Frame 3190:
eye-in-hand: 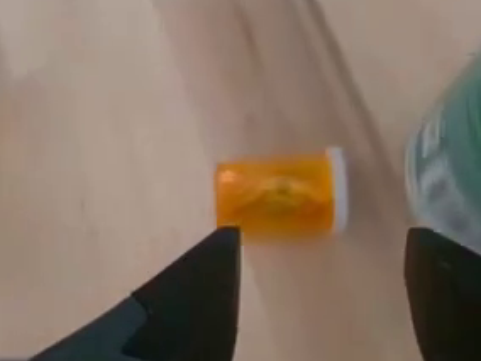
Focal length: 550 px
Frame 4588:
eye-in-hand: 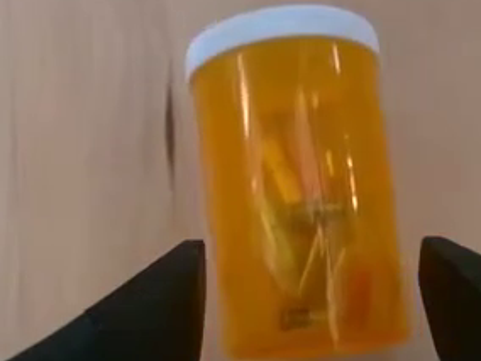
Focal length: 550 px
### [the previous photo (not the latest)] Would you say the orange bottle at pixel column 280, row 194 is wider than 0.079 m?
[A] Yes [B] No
[B] No

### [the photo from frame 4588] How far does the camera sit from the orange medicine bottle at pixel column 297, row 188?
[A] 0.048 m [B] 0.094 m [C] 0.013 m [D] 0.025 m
[B] 0.094 m

